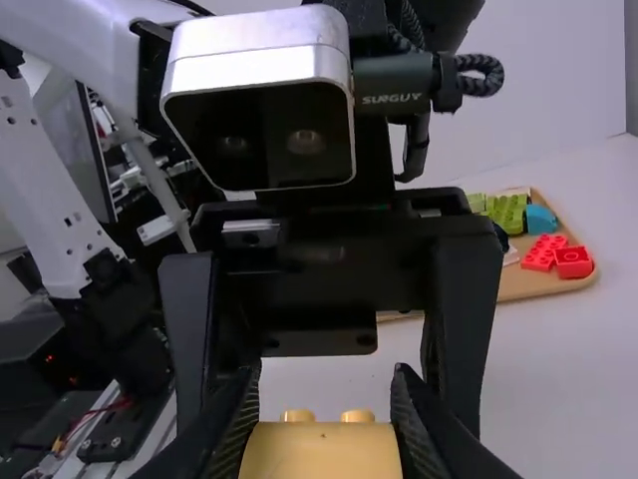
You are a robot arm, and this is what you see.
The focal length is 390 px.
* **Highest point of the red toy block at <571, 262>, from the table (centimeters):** 2.6
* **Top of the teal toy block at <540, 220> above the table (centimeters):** 3.4
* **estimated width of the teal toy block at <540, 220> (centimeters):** 3.8
